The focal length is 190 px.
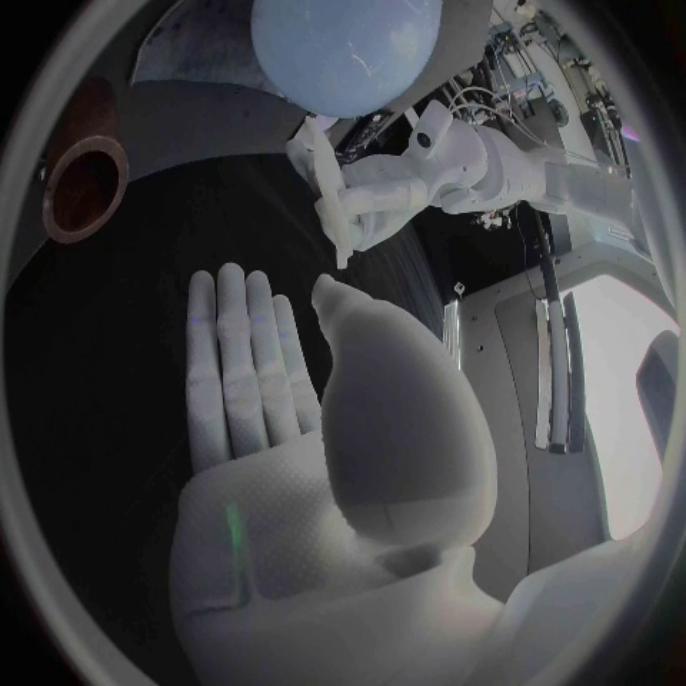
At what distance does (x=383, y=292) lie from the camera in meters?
1.184

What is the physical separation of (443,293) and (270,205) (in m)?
2.766

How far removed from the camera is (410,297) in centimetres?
154.4

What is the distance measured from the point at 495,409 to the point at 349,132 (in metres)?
1.705

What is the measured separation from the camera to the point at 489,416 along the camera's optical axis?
119.4cm

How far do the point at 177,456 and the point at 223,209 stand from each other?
23.20 inches

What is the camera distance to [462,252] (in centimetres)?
233.3

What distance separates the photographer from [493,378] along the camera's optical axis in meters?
1.384

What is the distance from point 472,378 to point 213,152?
2.077 m

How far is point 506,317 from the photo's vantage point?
1697 mm

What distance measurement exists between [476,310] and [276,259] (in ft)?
8.393

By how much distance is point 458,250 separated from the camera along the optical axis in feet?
7.731

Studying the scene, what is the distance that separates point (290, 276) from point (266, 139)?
0.404 metres

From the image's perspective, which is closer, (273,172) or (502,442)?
(273,172)

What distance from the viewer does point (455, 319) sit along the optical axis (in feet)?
7.716

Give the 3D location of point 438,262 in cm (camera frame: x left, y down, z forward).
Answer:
(-149.2, -95.6, 255.0)

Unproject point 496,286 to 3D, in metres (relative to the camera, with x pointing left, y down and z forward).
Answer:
(-2.271, -0.641, 2.163)

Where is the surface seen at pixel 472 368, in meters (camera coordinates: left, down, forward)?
(-1.339, 0.204, 1.640)

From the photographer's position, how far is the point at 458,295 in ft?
8.425
